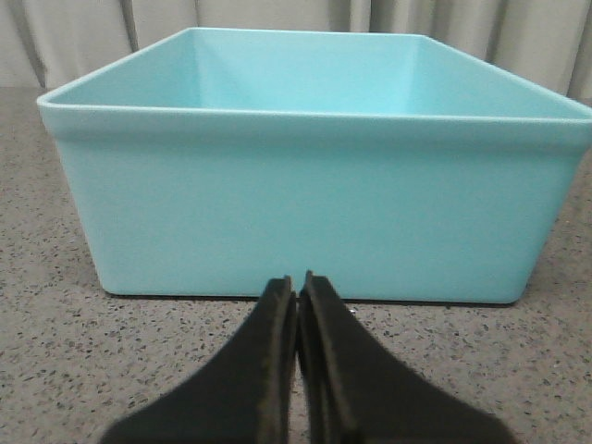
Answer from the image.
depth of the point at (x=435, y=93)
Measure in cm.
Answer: I'd estimate 40.5 centimetres.
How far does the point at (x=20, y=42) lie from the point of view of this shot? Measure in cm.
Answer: Looks like 62.0 centimetres.
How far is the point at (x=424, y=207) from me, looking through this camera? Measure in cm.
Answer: Depth: 20.5 centimetres.
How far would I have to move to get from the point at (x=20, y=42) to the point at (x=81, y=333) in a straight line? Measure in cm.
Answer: Just about 56.4 centimetres.
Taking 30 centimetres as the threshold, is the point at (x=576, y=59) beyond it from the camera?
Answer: yep
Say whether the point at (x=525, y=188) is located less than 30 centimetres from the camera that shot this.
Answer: yep
